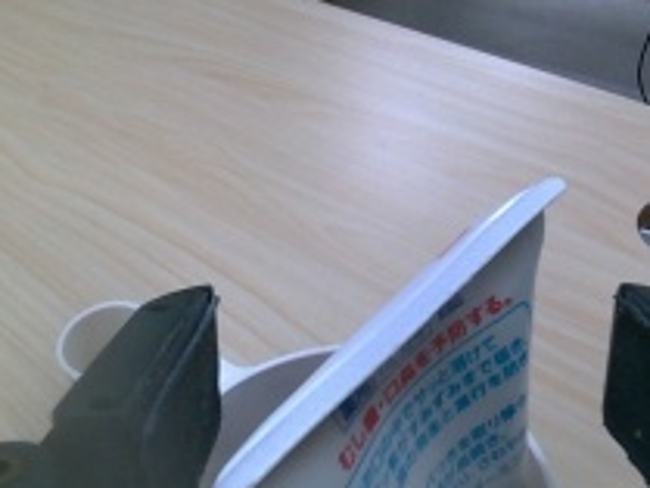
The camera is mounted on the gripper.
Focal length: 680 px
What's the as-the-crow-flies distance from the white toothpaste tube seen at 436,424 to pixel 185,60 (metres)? 0.402 metres
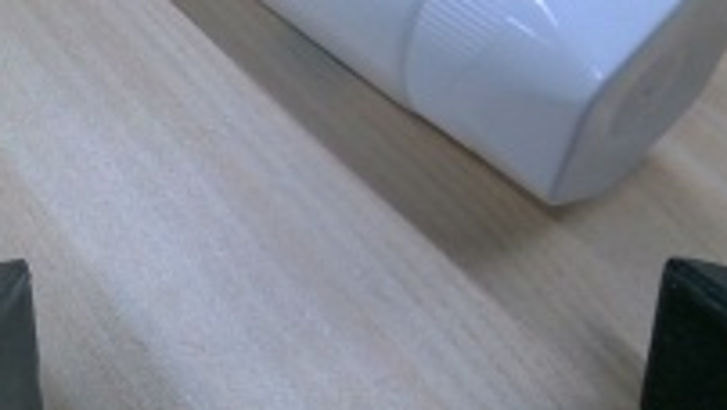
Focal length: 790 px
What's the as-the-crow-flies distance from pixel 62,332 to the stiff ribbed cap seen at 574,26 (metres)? 0.079 metres
